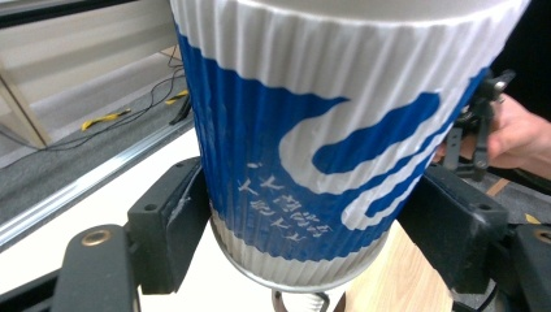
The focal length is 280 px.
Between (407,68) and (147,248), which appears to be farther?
(147,248)

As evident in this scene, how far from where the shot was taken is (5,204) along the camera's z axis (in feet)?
3.911

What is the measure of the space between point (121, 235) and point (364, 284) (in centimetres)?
44.7

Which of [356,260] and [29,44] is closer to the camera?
[356,260]

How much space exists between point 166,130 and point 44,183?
2.016 feet

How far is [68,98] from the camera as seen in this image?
5.791 feet

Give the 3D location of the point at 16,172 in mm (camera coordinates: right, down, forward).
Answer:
(-1221, 75, 1317)

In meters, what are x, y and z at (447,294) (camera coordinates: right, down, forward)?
(0.265, 0.213, 0.432)

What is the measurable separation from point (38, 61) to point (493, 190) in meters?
2.303

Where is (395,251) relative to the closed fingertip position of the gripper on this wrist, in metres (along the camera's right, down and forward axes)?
(0.195, 0.155, 0.365)

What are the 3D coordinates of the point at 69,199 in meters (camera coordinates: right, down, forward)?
(-0.908, 0.190, 1.232)

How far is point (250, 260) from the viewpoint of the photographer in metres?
0.080

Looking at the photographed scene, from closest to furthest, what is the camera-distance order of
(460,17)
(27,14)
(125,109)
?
(460,17) → (27,14) → (125,109)

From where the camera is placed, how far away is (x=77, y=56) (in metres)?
1.410

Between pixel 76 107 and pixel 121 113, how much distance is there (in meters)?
0.286

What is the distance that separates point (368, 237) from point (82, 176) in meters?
1.580

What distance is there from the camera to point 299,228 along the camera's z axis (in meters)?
0.066

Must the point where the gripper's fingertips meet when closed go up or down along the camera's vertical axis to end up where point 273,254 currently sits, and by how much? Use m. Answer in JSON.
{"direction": "down", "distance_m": 0.018}

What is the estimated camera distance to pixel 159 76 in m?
2.062

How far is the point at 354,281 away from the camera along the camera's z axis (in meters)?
0.436

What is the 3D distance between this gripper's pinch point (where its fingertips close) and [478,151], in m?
0.199

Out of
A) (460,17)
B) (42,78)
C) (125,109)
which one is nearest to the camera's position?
(460,17)

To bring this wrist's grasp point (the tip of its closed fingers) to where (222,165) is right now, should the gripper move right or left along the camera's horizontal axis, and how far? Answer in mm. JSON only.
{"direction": "left", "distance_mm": 21}

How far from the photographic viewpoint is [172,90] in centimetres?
194.9

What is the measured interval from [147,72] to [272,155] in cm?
232.3

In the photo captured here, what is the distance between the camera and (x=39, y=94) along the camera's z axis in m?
1.343
